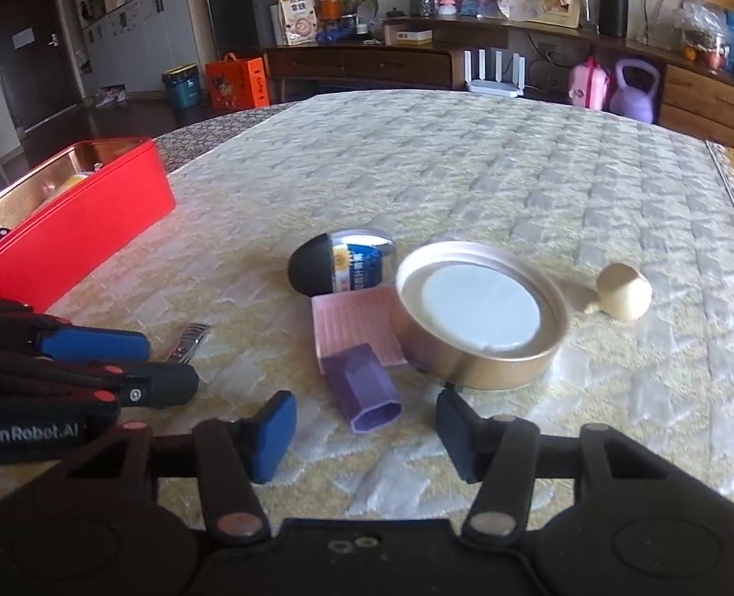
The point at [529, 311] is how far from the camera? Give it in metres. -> about 0.175 metres
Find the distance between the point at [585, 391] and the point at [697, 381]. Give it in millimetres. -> about 63 millimetres
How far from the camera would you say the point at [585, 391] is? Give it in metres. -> about 0.164 metres
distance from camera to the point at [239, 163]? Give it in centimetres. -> about 38.2 centimetres
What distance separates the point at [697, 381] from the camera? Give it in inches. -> about 6.1 inches
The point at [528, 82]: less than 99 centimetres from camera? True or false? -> false
